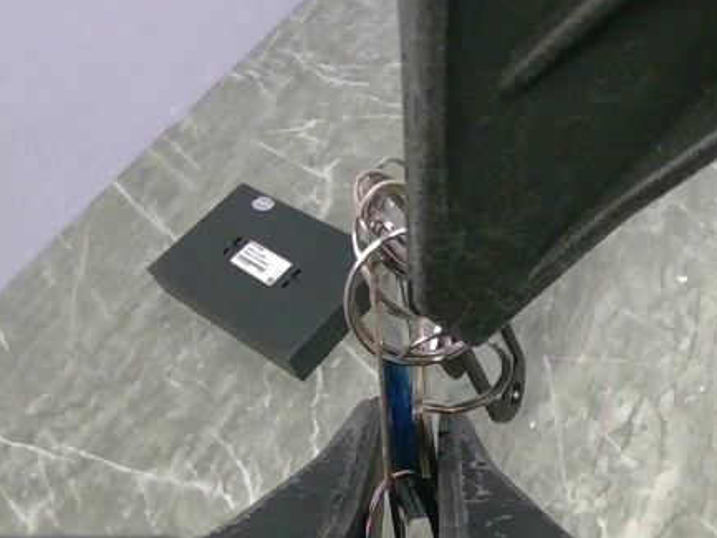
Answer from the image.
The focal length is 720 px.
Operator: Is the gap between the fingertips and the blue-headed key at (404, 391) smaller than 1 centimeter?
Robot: no
